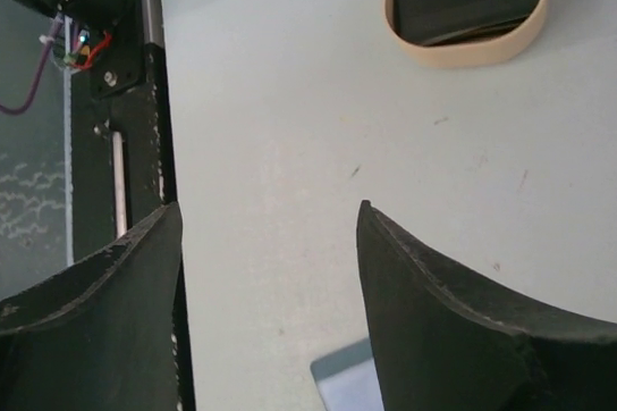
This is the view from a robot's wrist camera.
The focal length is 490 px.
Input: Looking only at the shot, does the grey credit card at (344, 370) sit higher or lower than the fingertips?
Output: lower
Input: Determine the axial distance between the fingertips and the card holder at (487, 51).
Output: 16.6cm
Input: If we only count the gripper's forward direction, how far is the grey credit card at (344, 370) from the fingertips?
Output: 1.6cm
